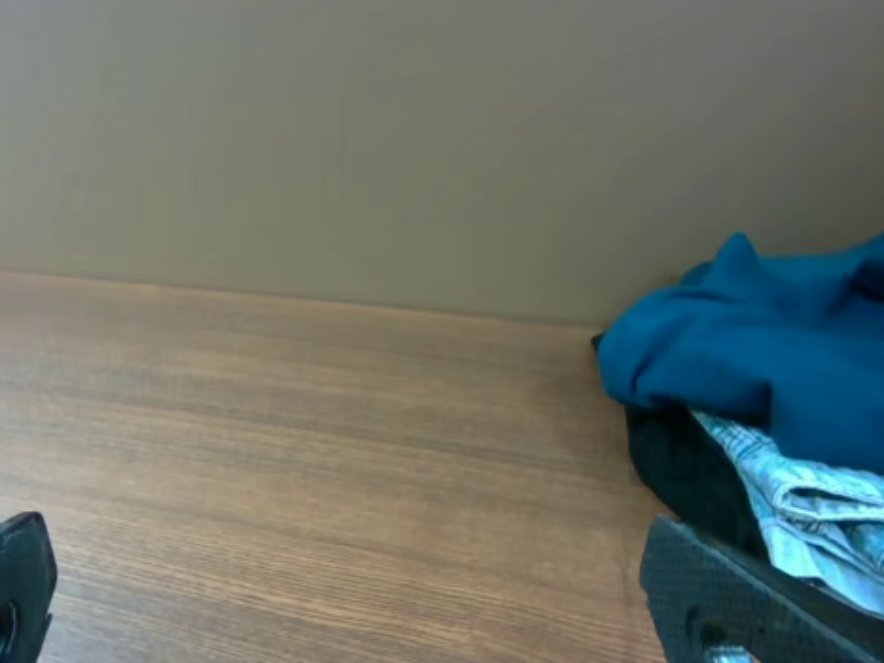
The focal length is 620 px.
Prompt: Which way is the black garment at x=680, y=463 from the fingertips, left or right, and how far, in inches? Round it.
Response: right 8

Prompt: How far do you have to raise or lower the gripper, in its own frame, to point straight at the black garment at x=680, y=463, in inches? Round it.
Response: down 6

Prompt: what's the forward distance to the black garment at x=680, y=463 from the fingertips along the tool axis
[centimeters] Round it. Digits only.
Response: 23

